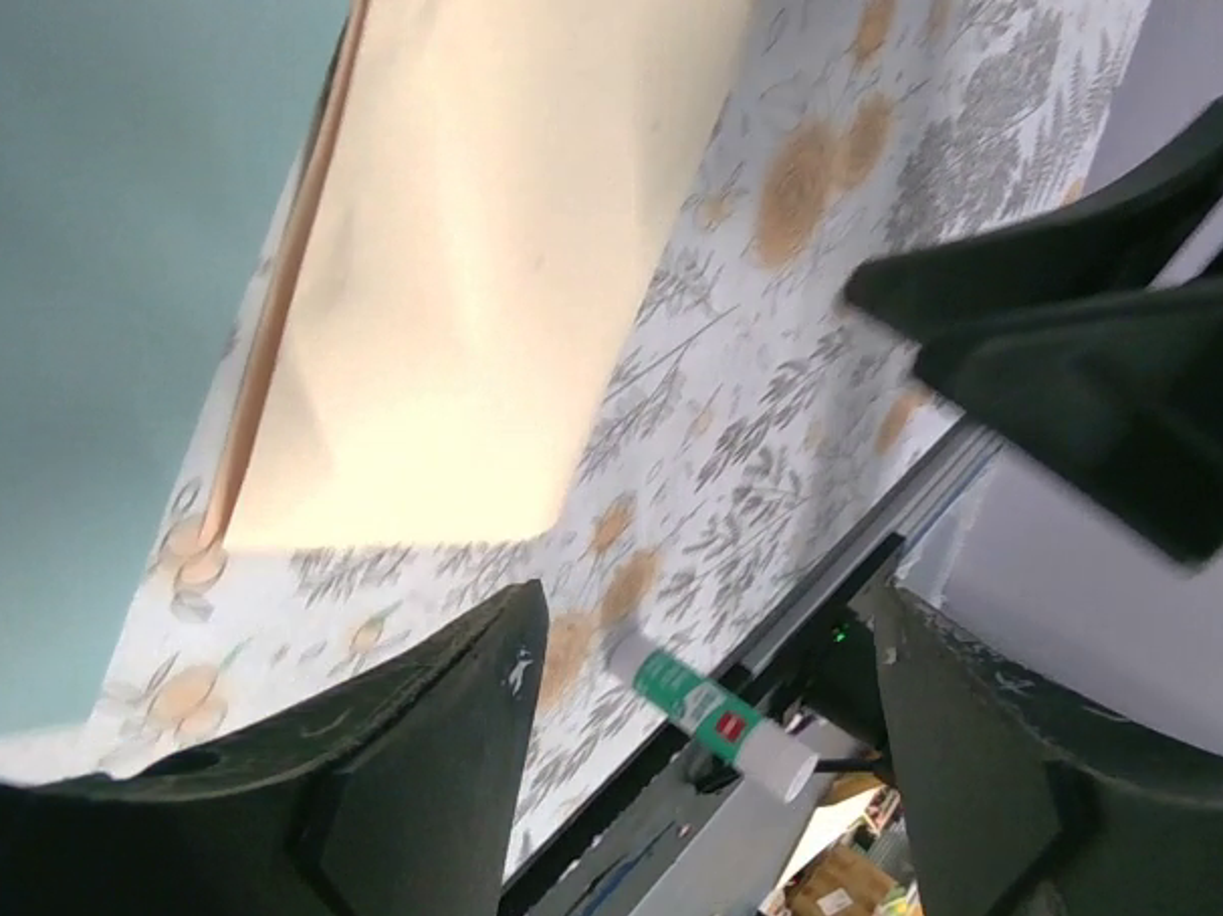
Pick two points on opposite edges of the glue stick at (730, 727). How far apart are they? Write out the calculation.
Physical size ≈ 8.4 cm
Edges: (616, 645), (806, 782)
Size in pixels = √((806 - 616)² + (782 - 645)²) = 234 px
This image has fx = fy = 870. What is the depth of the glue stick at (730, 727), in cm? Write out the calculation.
Distance = focal length × physical size / size in pixels = 870 × 8.4 / 234 = 31.2 cm
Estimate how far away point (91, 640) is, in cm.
14.8
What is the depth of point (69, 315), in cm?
12.2
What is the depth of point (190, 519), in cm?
15.4
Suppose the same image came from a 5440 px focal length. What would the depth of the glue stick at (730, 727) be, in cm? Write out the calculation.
Distance = focal length × physical size / size in pixels = 5440 × 8.4 / 234 = 195.3 cm
